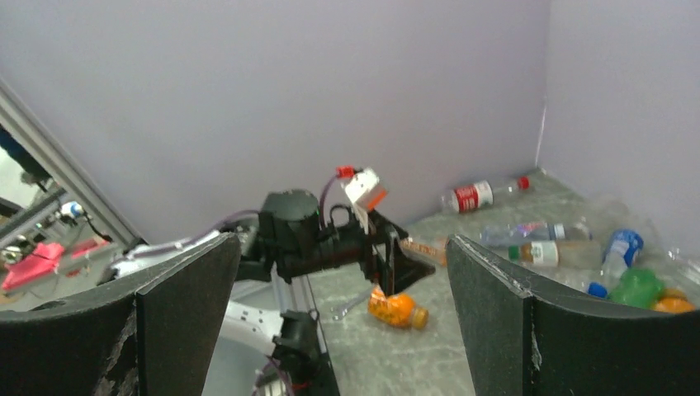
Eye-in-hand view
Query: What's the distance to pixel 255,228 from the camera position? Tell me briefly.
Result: It's 481 mm away.
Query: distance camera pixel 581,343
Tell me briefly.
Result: Estimated at 60 mm.
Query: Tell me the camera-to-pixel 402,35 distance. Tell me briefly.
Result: 715 mm from the camera.
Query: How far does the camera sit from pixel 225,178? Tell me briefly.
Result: Close to 759 mm.
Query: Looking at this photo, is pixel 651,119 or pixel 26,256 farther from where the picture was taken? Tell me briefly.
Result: Pixel 26,256 is farther.
